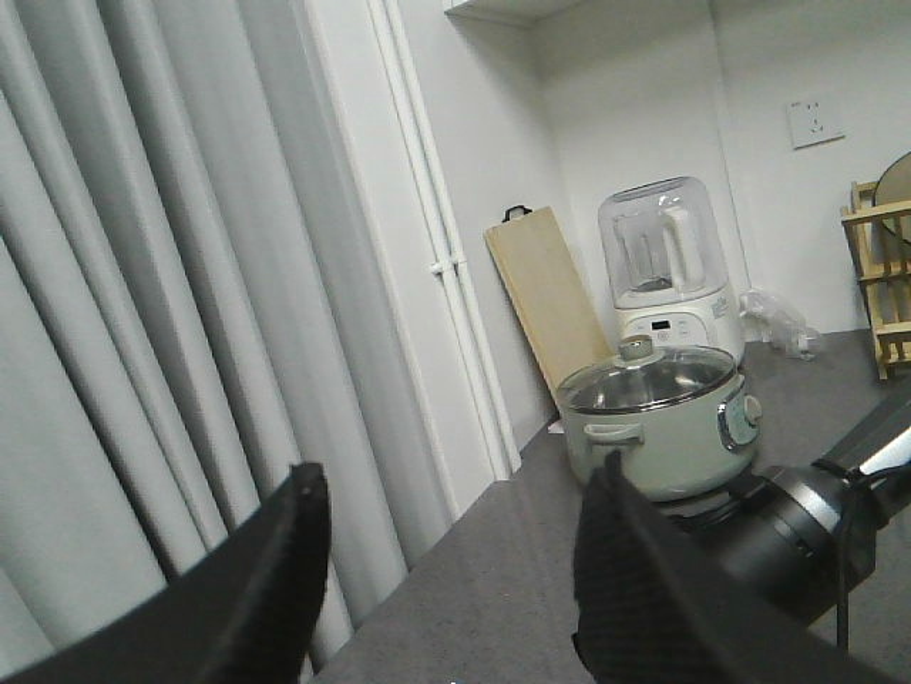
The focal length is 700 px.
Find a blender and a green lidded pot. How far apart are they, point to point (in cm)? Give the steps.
Blender: pixel (664, 271), depth ≈ 127.0 cm
Green lidded pot: pixel (655, 413), depth ≈ 85.3 cm
Offset in the image plane ≈ 23.9 cm
Depth offset = 127.0 − 85.3 = 41.7 cm
Total distance = √(offset in the image plane² + depth offset²) = √(23.9² + 41.7²) = 48.1 cm
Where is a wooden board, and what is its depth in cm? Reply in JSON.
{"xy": [550, 308], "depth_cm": 125.9}
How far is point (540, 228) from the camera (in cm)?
132.4
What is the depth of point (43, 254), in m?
0.577
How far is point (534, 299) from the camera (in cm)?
122.2
